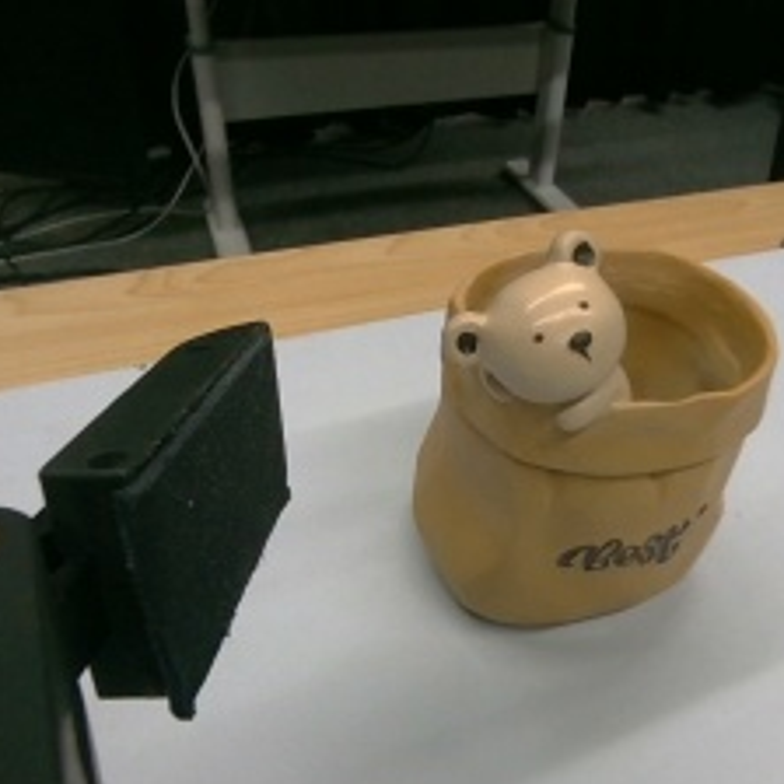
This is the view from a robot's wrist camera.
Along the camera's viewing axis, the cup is 162 mm out.
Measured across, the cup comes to 71 mm.
